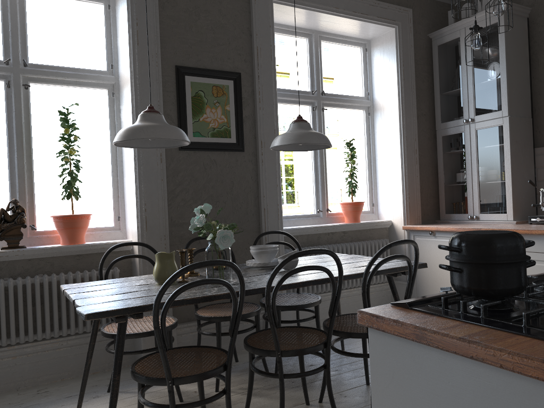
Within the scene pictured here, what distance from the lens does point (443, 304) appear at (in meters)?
1.10

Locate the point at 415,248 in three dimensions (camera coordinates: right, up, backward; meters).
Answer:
(0.64, -0.23, -2.44)

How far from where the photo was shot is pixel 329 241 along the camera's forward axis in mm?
4356

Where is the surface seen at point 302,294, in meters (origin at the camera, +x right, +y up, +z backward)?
(0.07, -0.67, -3.50)

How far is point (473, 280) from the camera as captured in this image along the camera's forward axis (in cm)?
107

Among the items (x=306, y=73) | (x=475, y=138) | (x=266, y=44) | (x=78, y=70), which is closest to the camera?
(x=78, y=70)

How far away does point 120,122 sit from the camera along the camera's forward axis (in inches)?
140

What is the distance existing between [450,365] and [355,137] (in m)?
8.61

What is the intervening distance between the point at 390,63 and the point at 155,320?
3.68 metres

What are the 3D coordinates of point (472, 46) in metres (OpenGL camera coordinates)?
(1.19, 1.04, -3.12)

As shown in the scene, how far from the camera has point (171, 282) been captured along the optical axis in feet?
5.81

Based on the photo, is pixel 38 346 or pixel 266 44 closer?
pixel 38 346

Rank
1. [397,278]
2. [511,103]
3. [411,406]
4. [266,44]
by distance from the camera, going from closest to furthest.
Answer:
[411,406] < [266,44] < [511,103] < [397,278]

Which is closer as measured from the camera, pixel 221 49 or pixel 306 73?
pixel 221 49

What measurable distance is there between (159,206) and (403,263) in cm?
170

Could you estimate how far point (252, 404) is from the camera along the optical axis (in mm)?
2654

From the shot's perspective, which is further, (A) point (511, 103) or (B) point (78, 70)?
(A) point (511, 103)

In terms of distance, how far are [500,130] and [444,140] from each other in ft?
2.01

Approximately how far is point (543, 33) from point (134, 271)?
3.99 metres

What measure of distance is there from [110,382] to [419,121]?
3.56m

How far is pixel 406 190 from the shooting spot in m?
4.55

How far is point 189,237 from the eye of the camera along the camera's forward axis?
345cm

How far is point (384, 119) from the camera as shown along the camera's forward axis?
4718mm
